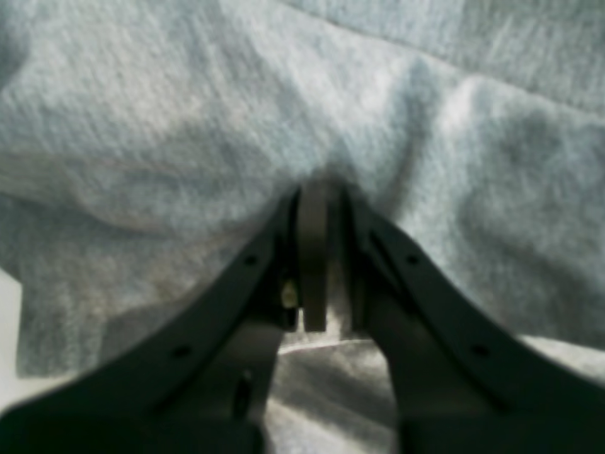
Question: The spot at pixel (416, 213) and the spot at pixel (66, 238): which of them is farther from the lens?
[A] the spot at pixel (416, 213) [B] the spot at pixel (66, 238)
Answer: B

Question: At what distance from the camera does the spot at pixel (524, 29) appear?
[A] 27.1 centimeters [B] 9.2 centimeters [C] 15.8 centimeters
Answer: B

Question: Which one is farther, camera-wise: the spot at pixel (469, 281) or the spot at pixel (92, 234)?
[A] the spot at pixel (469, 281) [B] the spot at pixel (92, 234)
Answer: B

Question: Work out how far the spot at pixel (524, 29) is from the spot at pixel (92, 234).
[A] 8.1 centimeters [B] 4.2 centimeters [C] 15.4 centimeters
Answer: C

